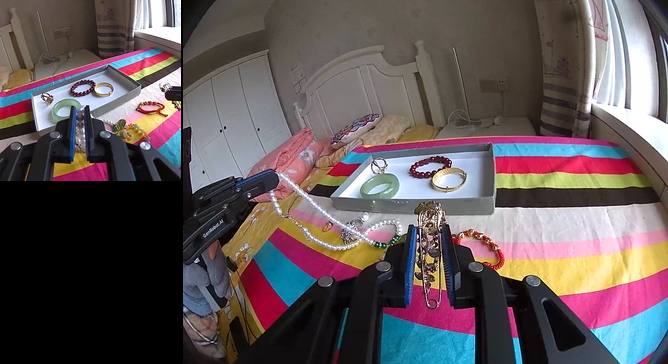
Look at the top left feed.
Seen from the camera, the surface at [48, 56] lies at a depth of 1056mm.
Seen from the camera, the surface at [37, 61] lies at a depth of 1096mm.
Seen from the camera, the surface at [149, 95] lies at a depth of 342mm.
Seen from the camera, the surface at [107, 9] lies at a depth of 802mm.
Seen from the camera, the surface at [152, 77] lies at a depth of 409mm.
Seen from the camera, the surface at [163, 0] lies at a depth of 709mm.
